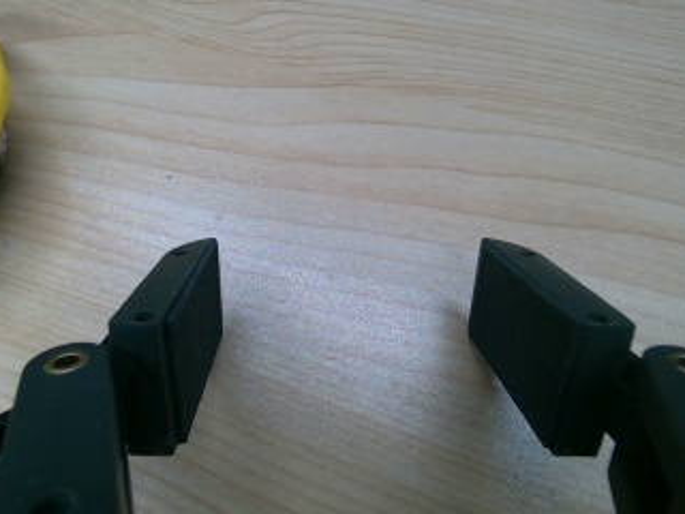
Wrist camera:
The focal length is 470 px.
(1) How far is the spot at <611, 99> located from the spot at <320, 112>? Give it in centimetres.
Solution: 9.3
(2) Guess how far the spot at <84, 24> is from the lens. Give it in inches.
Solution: 6.2
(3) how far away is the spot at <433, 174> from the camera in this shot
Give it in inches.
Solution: 5.3
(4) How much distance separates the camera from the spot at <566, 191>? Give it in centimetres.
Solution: 13.4
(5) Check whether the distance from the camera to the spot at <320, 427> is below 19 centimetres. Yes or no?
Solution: yes
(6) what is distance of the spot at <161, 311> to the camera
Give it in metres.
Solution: 0.065
